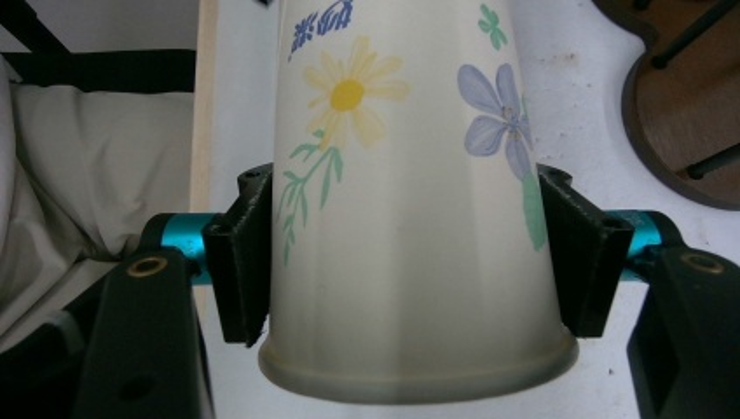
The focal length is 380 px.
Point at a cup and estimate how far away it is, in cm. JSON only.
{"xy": [411, 217], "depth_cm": 6.6}
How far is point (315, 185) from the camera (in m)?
0.072
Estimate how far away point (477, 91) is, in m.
0.073
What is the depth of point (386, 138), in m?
0.069
